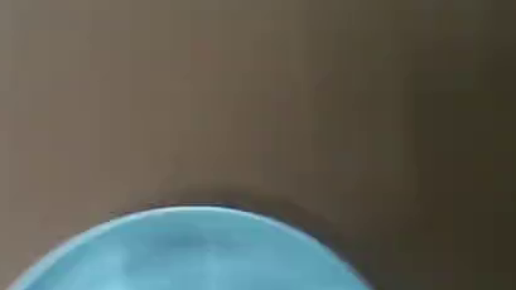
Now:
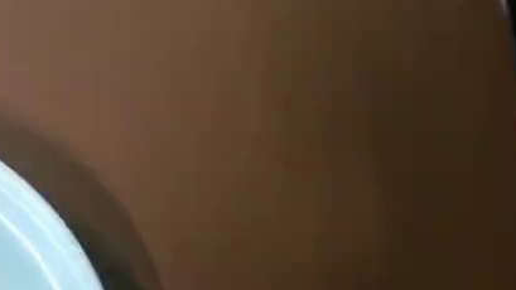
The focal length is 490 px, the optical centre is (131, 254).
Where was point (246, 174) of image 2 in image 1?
[471, 256]
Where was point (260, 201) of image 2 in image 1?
[481, 278]
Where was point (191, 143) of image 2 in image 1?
[430, 231]
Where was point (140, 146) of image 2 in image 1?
[392, 234]
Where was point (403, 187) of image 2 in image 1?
out of view
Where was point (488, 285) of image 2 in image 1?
out of view
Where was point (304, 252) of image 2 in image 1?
out of view
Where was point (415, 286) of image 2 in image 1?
out of view
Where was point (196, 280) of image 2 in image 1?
out of view
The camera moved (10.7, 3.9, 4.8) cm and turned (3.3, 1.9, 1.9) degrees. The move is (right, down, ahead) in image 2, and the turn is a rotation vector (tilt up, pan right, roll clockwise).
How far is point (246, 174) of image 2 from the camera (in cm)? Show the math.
Same point in image 1: (471, 256)
Lens distortion: small
Corrected for the turn = (471, 256) rotated by (-3.3, -1.9, -1.9) degrees = (448, 273)
Parallax in x = 448 − 246 = 202 px
Pixels from centre = 448 − 131 = 317 px
Depth = (focal length × move right − pixels from centre × move ahead) ÷ parallax = (490 × 10.7 − 317 × 4.8) ÷ 202 = (5243 − 1521.6) ÷ 202 = 3721.4 ÷ 202 = 18.4 cm
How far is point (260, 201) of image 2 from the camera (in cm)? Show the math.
Same point in image 1: (481, 278)
Lens distortion: small
Corrected for the turn = (481, 278) rotated by (-3.3, -1.9, -1.9) degrees = (459, 294)
Parallax in x = 459 − 260 = 199 px
Pixels from centre = 459 − 131 = 328 px
Depth = (focal length × move right − pixels from centre × move ahead) ÷ parallax = (490 × 10.7 − 328 × 4.8) ÷ 199 = (5243 − 1574.4) ÷ 199 = 3668.6 ÷ 199 = 18.4 cm
